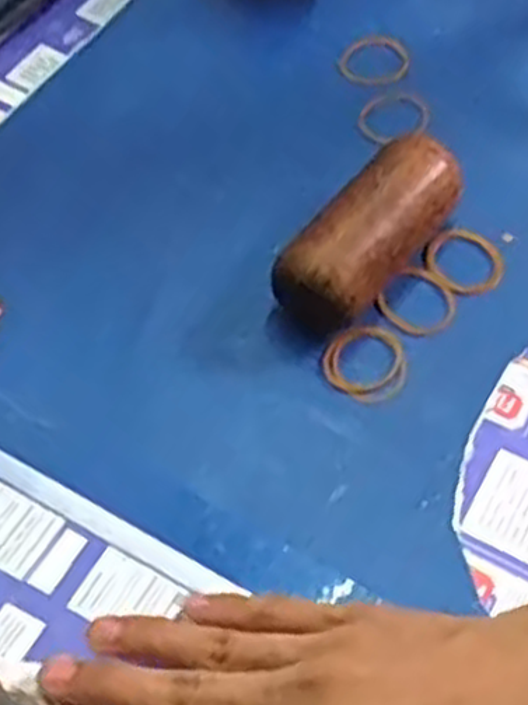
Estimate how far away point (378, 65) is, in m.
0.521
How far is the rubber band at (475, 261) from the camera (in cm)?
46.1
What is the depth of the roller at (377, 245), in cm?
43.8
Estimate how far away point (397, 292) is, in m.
0.447
